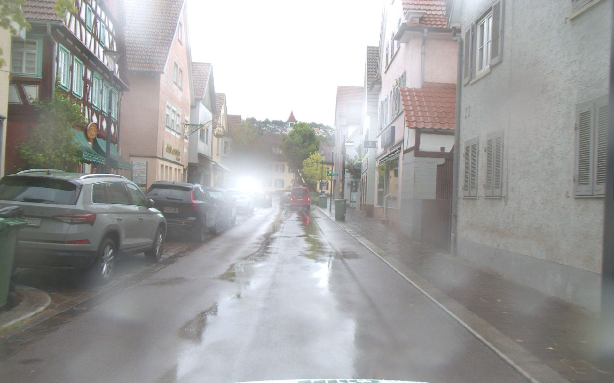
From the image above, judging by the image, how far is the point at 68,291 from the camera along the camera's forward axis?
23.7 feet

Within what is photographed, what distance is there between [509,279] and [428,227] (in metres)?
7.48

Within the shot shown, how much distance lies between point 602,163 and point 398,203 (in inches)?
573

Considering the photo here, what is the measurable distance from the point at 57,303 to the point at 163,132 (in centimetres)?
2375

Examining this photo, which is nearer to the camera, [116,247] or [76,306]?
[76,306]

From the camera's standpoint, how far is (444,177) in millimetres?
17360

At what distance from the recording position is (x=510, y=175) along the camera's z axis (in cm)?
947

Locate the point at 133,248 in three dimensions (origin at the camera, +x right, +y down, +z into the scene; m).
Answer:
(-3.19, 1.03, 9.19)

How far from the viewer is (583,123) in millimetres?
7122

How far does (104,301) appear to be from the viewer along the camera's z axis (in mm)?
7437

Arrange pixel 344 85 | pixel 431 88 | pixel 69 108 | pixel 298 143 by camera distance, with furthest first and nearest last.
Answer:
pixel 344 85
pixel 298 143
pixel 431 88
pixel 69 108

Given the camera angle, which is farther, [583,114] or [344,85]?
[344,85]

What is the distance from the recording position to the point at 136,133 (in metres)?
28.6

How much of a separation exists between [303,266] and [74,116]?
1058 centimetres

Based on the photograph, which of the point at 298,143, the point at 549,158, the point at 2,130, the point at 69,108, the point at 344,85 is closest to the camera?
the point at 549,158

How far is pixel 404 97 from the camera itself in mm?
18916

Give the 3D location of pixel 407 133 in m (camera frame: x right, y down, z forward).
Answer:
(3.52, -1.93, 18.96)

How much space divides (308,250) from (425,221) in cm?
535

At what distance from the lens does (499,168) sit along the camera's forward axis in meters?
10.0

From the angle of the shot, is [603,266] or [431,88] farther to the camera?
[431,88]

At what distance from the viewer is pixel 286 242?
50.9 ft

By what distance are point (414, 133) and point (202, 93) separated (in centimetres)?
2496

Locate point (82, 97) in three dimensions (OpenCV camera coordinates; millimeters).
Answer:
(-8563, -3254, 19270)
